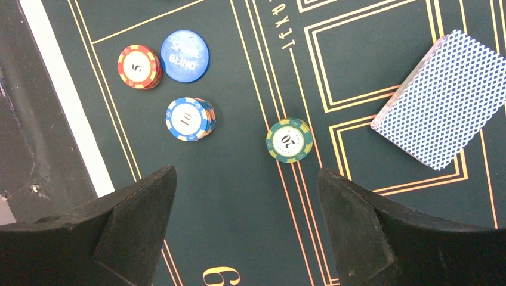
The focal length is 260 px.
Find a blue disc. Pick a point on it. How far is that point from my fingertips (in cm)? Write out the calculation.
Where the fingertips would meet: at (245, 174), depth: about 14.9 cm
Blue disc: at (185, 50), depth: about 24.5 cm
Forward = object depth - fingertip depth = 24.5 - 14.9 = 9.6 cm
Right of the fingertips: about -5.9 cm
Down from the fingertips: about -10.5 cm
Distance = sqrt(forward^2 + right^2 + down^2) = sqrt(9.6^2 + (-5.9)^2 + (-10.5)^2) = 15.4 cm
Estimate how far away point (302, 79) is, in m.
0.237
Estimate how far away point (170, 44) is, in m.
0.246
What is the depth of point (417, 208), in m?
0.244
